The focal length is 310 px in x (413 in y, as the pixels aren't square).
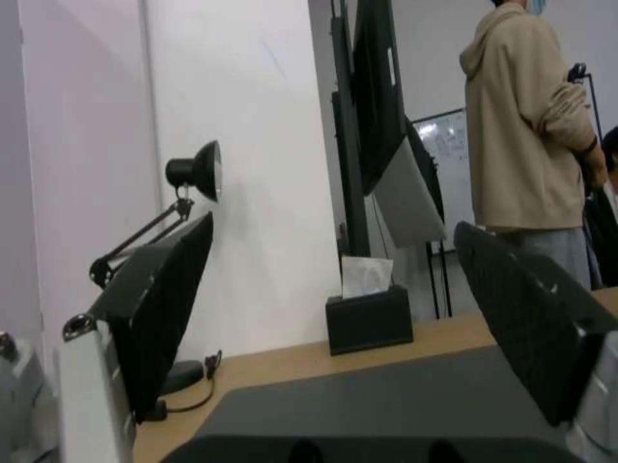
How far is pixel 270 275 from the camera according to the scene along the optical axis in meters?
0.95

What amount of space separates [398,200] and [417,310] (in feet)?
4.11

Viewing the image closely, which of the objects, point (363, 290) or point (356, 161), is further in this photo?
point (356, 161)

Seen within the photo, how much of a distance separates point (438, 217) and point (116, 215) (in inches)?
64.32

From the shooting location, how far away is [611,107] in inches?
105.15

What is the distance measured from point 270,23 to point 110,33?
52.6 cm

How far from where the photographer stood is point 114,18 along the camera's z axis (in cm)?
100.5

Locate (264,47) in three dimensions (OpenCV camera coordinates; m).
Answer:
(-0.136, -0.438, 0.976)

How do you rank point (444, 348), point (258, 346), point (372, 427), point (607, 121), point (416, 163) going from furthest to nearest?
point (607, 121) > point (416, 163) > point (258, 346) > point (444, 348) > point (372, 427)

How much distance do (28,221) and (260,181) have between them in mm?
738

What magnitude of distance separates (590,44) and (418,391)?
350.7 centimetres

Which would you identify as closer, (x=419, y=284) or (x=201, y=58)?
(x=201, y=58)

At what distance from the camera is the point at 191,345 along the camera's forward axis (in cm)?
96.4

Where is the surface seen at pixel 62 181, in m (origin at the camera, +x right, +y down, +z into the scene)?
(-0.789, -0.127, 0.995)

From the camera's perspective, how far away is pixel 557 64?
1.12 meters

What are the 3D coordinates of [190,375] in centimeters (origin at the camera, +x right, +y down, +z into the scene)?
(-28.8, 26.1, 76.2)

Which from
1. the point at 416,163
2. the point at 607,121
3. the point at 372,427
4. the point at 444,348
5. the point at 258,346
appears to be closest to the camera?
the point at 372,427

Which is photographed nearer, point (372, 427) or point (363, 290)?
point (372, 427)

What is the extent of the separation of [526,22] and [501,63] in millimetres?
129

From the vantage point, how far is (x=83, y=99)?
1.00m

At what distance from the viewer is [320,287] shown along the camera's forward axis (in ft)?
3.05

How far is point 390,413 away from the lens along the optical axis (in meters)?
0.45

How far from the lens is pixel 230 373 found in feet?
2.55
